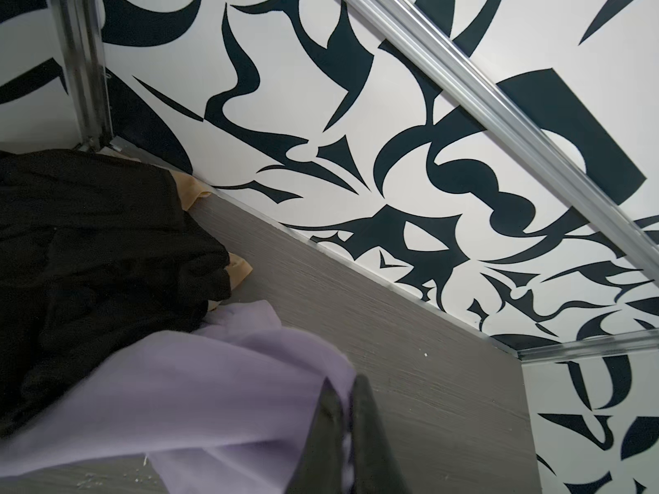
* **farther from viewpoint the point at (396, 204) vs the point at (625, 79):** the point at (396, 204)
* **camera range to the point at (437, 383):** 25 inches
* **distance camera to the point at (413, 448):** 21 inches
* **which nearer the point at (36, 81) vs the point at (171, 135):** the point at (36, 81)
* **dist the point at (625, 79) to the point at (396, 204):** 12 inches
